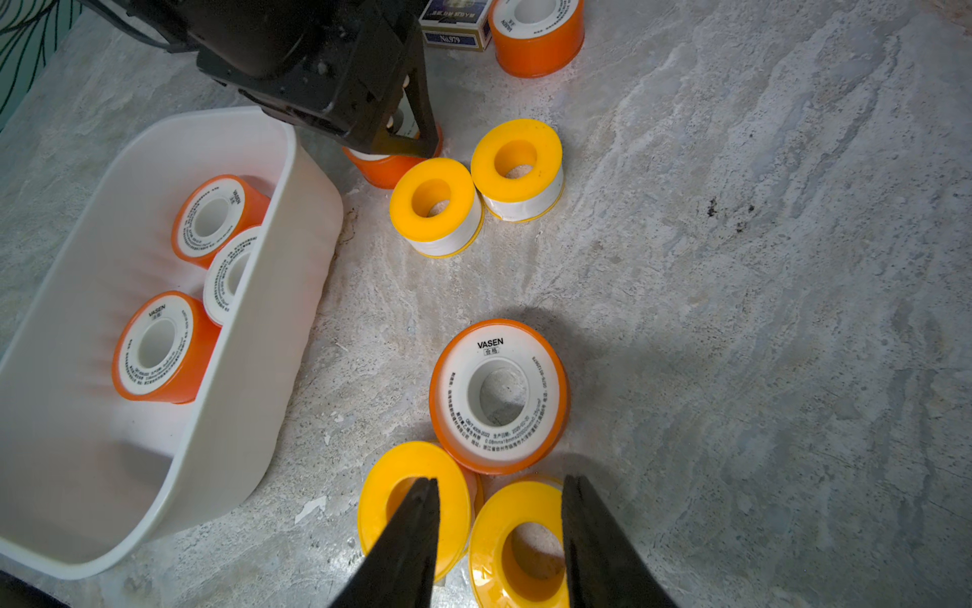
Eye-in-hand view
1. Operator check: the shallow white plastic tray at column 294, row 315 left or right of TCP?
left
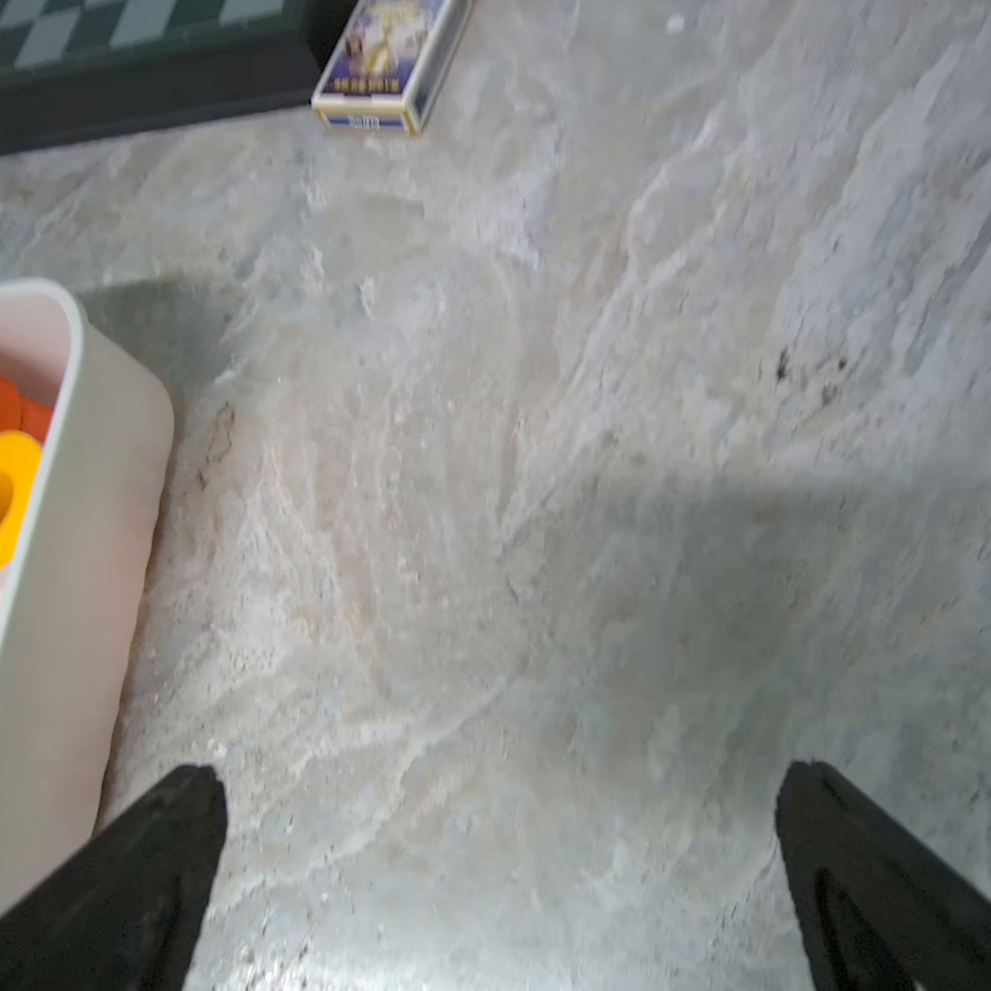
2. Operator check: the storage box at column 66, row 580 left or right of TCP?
left
